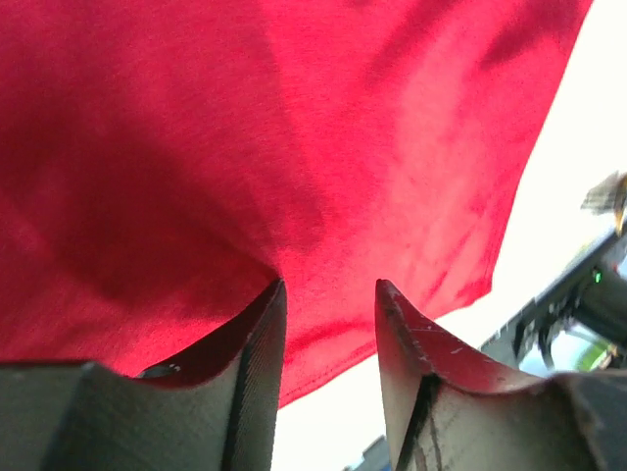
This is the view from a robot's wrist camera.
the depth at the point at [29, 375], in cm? About 3.4 centimetres.
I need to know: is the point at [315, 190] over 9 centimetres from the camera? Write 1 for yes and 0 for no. 1
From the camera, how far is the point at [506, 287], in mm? About 306 millimetres.
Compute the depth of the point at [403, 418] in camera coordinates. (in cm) About 8.8 centimetres.
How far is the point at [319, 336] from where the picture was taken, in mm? About 184 millimetres.
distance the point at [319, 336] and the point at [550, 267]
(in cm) About 25.7 centimetres.
